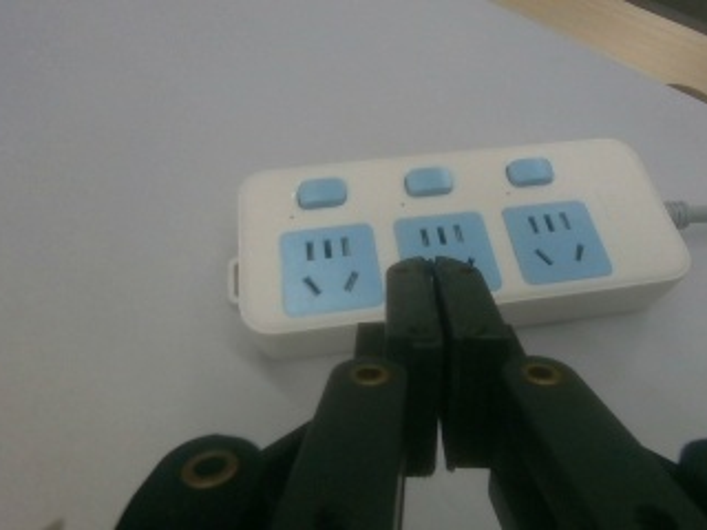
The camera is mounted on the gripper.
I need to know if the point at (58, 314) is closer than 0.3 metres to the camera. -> yes
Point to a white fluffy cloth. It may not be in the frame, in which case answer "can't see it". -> can't see it
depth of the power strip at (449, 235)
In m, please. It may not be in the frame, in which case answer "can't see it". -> Estimated at 0.178 metres.
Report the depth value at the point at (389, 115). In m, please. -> Roughly 0.251 metres.
